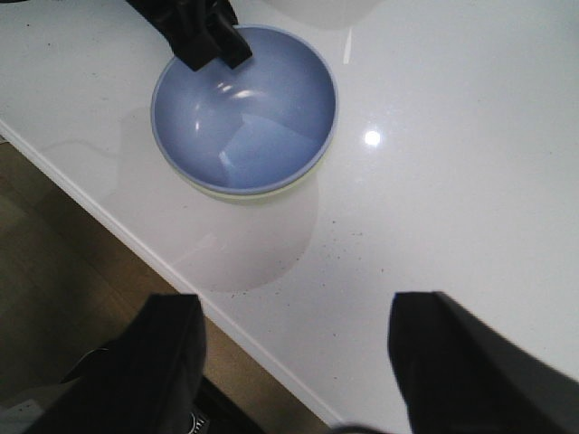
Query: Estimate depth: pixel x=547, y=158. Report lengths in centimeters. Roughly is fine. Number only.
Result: 38
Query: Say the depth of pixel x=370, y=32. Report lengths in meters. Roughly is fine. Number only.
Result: 0.44
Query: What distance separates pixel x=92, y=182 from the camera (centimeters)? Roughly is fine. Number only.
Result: 38
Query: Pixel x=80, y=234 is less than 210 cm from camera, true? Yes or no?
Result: Yes
